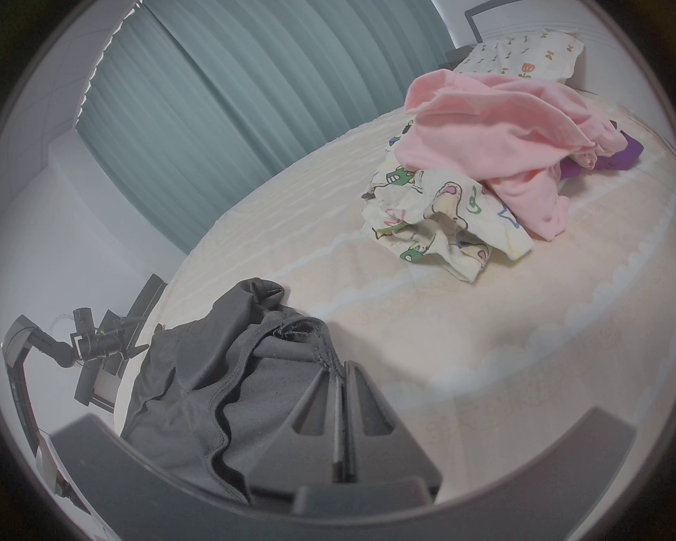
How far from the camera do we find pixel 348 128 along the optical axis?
1082 millimetres

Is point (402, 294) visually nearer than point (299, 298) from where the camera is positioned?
Yes

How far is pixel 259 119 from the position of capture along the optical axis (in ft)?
3.30

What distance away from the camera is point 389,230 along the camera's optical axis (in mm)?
145

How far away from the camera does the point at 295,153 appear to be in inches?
47.86

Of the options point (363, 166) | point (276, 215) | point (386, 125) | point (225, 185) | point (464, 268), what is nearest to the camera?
point (464, 268)

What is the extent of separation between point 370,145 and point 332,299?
454mm

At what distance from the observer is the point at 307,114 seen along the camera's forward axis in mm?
1007

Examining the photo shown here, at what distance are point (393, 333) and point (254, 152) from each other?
5.223 feet

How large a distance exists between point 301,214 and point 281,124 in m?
1.23

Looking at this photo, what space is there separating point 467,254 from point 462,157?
0.07 metres

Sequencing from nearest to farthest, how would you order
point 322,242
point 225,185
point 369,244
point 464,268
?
1. point 464,268
2. point 369,244
3. point 322,242
4. point 225,185

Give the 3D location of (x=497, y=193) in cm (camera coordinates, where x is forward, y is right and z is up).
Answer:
(9.4, 11.0, 5.4)

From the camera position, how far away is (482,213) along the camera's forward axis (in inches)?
3.62

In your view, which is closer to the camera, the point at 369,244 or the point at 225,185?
the point at 369,244

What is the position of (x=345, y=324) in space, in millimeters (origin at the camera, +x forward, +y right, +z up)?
(131, 6, -40)

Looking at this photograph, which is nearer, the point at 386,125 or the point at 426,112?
the point at 426,112

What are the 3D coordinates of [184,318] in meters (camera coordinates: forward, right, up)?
(0.330, -0.346, -0.107)

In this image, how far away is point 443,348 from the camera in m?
0.09

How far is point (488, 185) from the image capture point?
0.10m

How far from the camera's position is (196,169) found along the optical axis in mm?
1232

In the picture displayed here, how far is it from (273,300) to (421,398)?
153mm

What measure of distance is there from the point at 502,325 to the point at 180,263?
279.3cm
